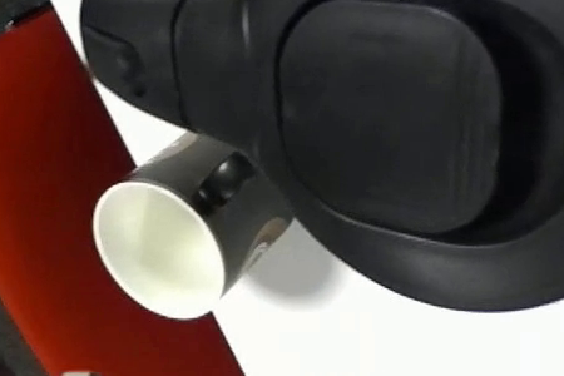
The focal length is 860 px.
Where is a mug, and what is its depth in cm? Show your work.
Pixel: (209, 216)
Opposite edges: (133, 172), (238, 277)
Apparent size = √((238 - 133)² + (277 - 172)²) = 148 px
Real size ≈ 8.1 cm
Depth = focal length · real size / apparent size = 860 · 8.1 / 148 = 47.1 cm
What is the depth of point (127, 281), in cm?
51.6
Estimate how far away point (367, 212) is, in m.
0.212
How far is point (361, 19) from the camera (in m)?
0.184
